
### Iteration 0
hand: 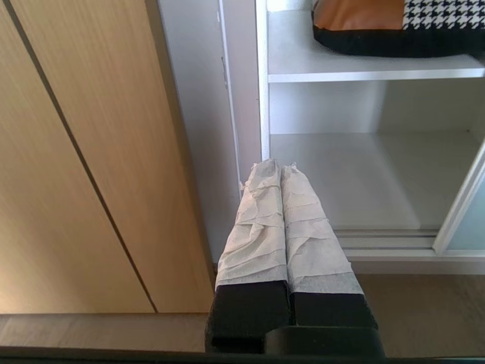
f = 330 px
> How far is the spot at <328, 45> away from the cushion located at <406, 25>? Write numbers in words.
Fourteen centimetres.
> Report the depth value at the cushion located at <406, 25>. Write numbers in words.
Fifty-eight centimetres.
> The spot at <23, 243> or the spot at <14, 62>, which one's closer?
The spot at <14, 62>.
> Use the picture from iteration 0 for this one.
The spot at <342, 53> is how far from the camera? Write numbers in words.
Sixty-four centimetres.

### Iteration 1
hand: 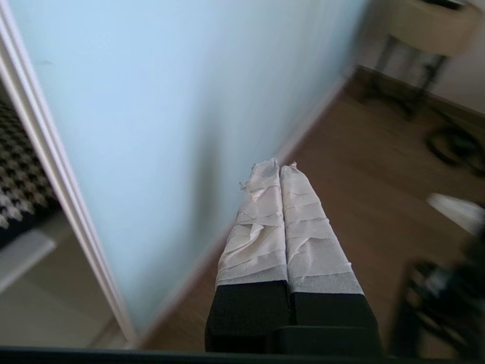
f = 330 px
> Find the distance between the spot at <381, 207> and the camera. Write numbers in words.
One hundred fifty-six centimetres.
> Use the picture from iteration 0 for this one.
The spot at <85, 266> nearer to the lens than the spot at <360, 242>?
Yes.
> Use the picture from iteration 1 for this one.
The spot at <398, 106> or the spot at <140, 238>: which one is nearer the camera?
The spot at <140, 238>.
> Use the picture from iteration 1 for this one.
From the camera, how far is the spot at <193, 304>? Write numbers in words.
One hundred four centimetres.
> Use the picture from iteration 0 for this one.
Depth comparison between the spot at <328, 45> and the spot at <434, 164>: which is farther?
The spot at <434, 164>.
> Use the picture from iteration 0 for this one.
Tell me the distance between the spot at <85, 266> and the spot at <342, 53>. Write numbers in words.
Sixty-four centimetres.
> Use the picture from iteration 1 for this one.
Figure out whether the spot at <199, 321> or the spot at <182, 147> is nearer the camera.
The spot at <182, 147>.
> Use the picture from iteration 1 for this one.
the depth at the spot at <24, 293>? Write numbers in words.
Ninety-six centimetres.
